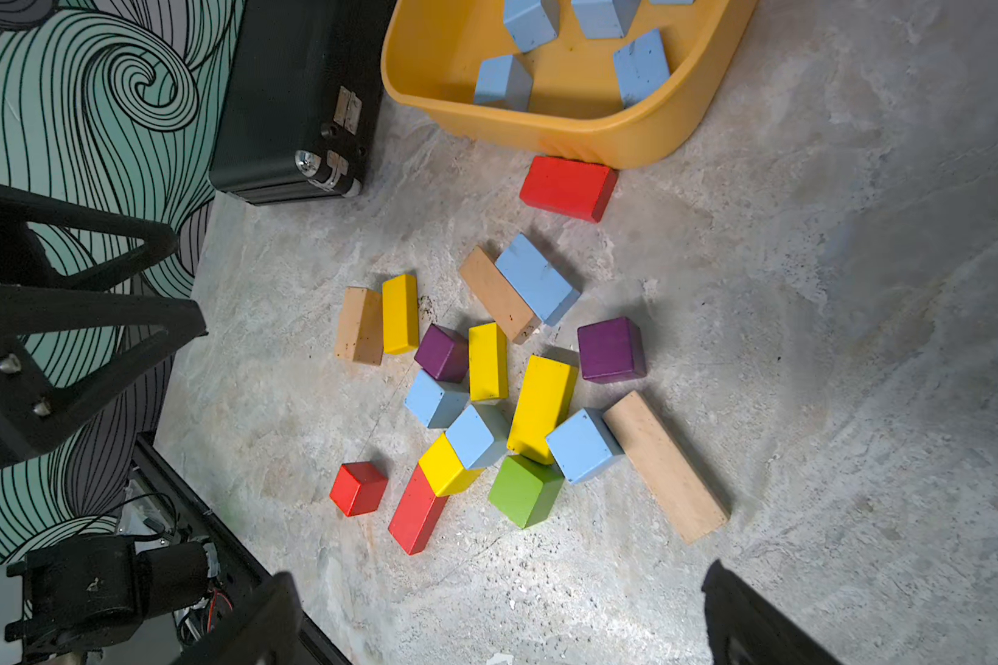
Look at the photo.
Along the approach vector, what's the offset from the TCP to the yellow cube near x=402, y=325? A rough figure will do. around 0.25 metres
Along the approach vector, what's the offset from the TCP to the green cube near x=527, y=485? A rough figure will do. around 0.12 metres
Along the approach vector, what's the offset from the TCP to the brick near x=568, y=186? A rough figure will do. around 0.23 metres
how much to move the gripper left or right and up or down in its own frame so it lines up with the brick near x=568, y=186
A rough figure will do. right: 0.05 metres, up: 0.06 metres
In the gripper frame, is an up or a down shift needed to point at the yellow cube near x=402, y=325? down
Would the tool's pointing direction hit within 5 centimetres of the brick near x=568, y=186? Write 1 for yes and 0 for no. 0
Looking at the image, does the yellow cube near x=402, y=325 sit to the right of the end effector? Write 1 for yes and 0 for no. 0
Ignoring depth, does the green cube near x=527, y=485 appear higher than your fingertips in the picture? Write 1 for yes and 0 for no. 1
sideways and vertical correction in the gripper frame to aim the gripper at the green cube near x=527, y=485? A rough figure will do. right: 0.02 metres, down: 0.08 metres
